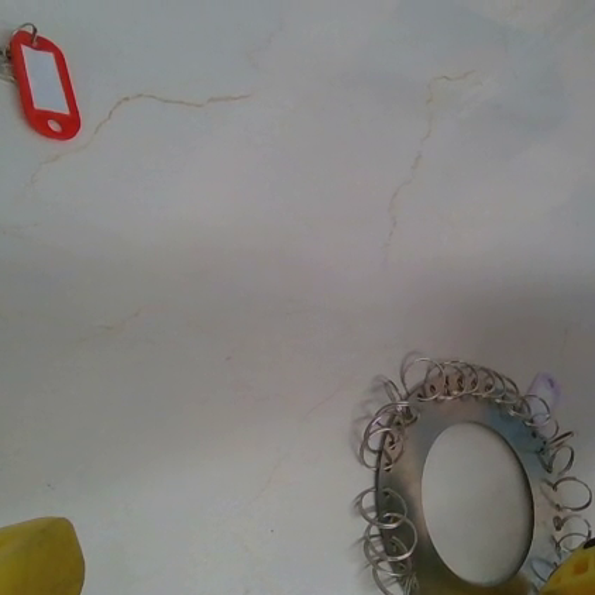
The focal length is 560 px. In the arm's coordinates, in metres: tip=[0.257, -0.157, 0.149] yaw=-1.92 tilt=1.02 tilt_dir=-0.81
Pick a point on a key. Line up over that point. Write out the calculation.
Key: pixel (44, 85)
Going straight down, the gripper lands at: (132, 567)
Error right in the image ≈ -0.065 m
Error up in the image ≈ 0.184 m
Image right, in the arm's axes = (cos(yaw), sin(yaw)) = (cos(-1.92), sin(-1.92)) = (-0.342, -0.940)
Image up, in the arm's axes = (-sin(yaw), cos(yaw)) = (0.940, -0.342)
Move = error right · image right + error up · image up = -0.065 · (-0.342, -0.940) + 0.184 · (0.940, -0.342) = (0.195, -0.002) m
New position = tip + move = (0.257, -0.157) + (0.195, -0.002) = (0.452, -0.159) m
Length of the move = √(0.195² + (-0.002)²) = 0.195 m
Lined up before the move (within 0.02 m)? 0.195 ≥ 0.02, so no
